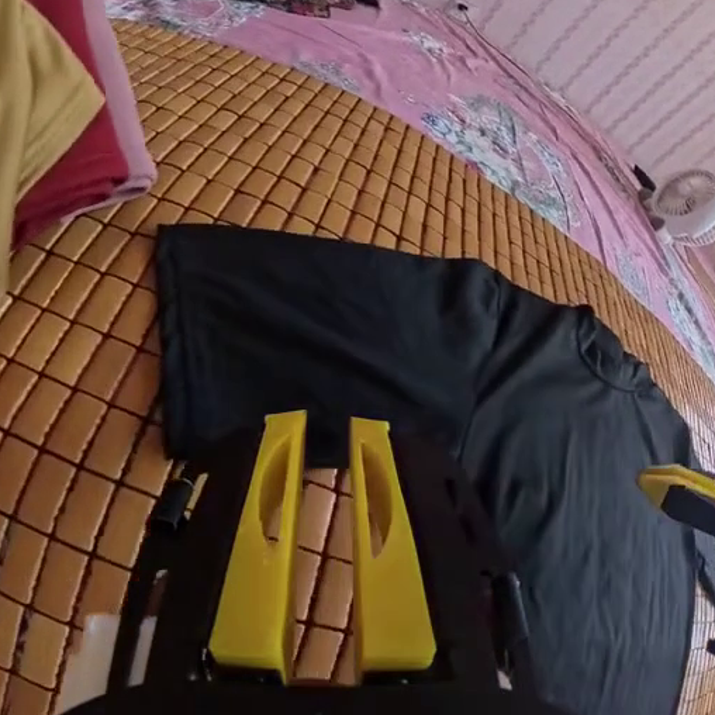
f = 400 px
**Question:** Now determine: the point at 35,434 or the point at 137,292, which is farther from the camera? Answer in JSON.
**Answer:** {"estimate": "point at 137,292"}

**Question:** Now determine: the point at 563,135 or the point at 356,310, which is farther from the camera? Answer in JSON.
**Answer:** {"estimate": "point at 563,135"}

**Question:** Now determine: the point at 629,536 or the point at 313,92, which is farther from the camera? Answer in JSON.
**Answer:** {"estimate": "point at 313,92"}

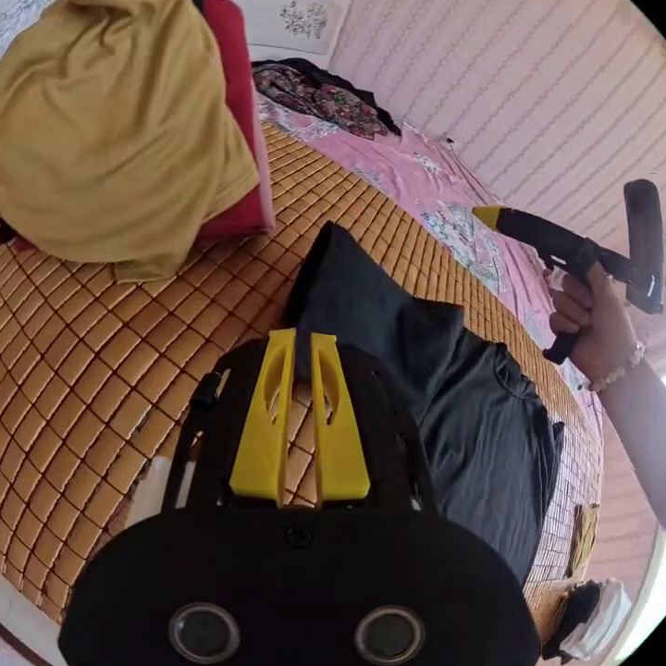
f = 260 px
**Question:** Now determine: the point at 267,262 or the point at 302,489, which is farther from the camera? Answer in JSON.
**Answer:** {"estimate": "point at 267,262"}

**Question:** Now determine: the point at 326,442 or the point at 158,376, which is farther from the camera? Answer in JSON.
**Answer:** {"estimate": "point at 158,376"}

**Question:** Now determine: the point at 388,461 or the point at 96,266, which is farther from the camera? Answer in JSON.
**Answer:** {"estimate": "point at 96,266"}

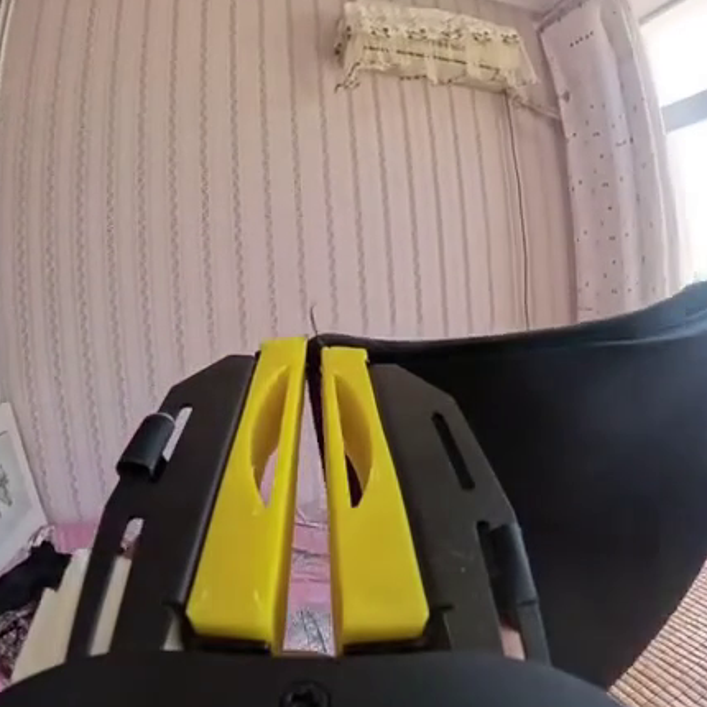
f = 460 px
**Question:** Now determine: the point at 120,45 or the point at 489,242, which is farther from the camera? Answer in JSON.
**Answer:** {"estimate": "point at 489,242"}

